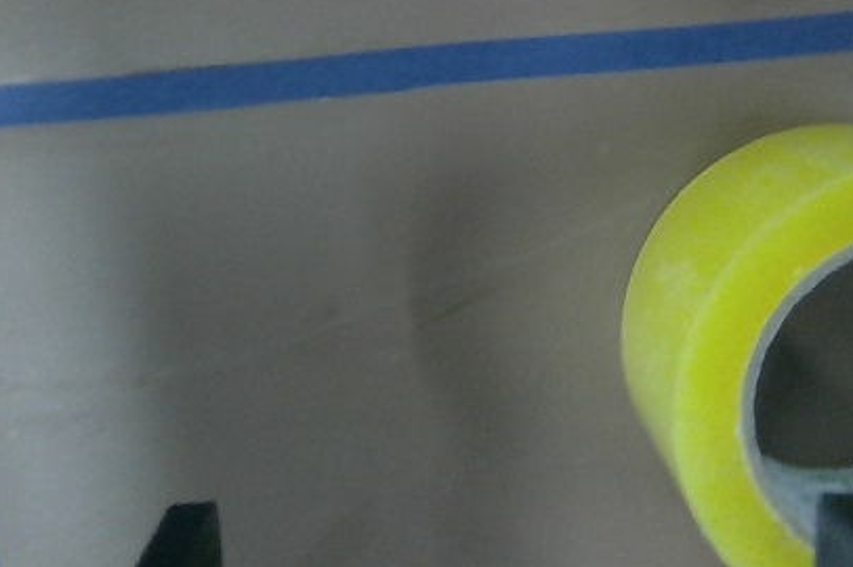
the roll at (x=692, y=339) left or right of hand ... right
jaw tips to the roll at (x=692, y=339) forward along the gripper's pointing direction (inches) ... 1.8
